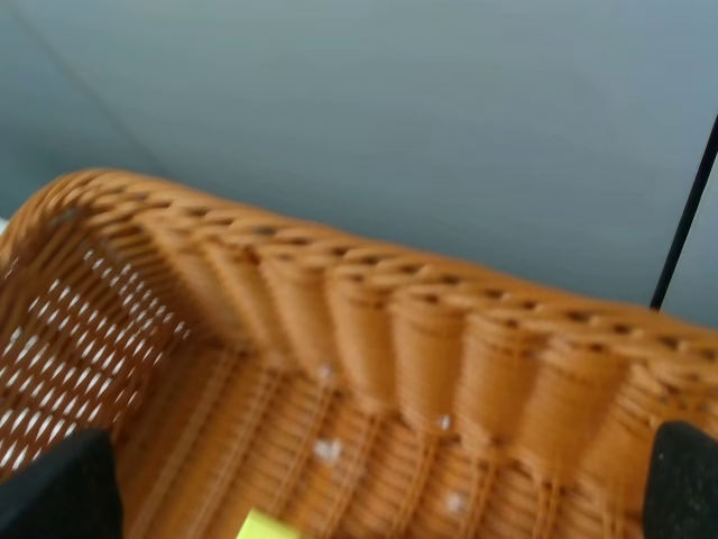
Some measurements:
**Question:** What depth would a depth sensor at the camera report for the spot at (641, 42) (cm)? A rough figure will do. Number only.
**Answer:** 22

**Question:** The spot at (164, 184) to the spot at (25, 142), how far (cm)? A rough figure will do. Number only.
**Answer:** 32

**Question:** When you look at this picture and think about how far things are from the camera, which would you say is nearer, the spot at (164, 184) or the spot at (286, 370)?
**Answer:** spot at (164, 184)

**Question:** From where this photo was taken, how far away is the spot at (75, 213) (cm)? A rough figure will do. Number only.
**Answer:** 22

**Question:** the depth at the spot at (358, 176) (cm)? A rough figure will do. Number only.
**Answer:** 35

